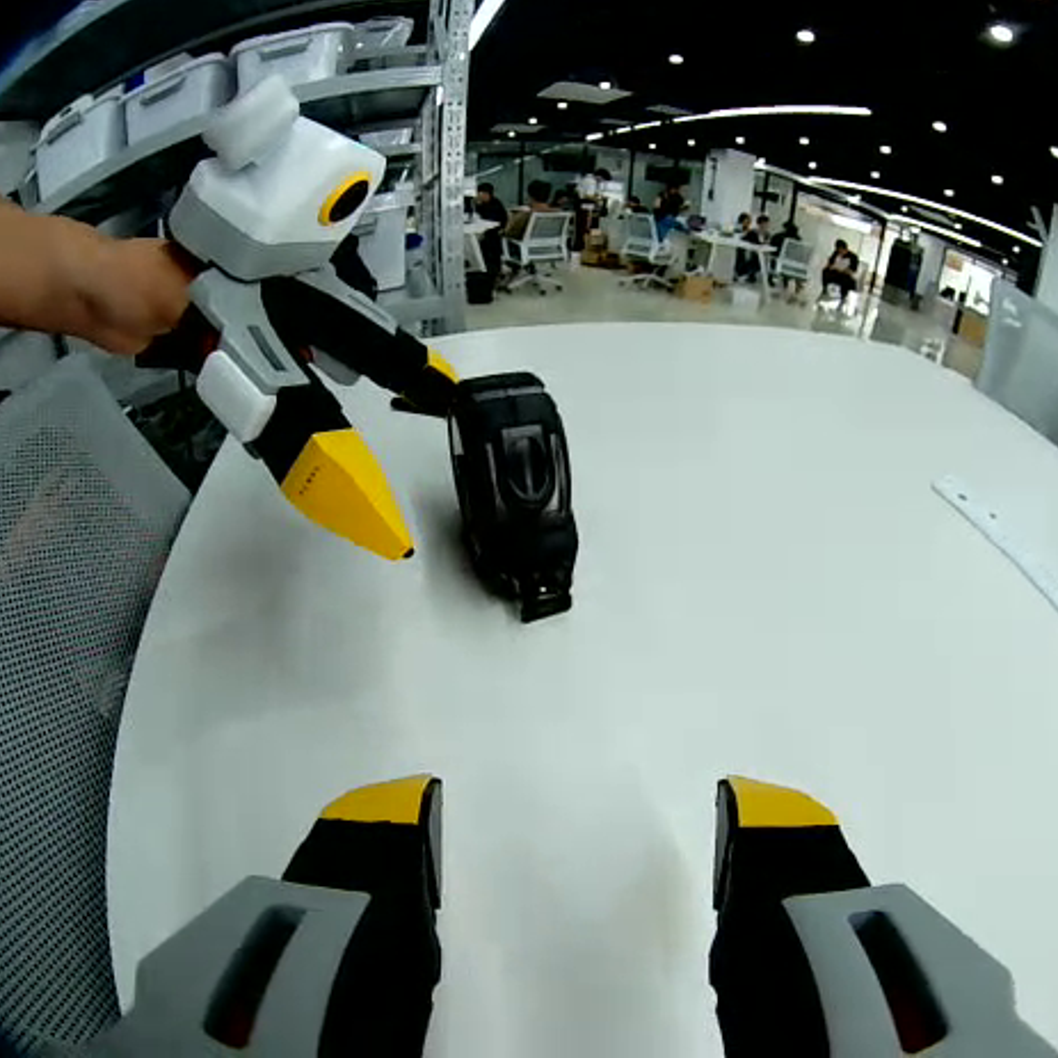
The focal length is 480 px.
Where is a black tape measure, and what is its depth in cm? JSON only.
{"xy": [506, 428], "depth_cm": 20.0}
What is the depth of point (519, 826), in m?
0.144
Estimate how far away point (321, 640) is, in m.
0.200
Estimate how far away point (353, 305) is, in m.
0.194
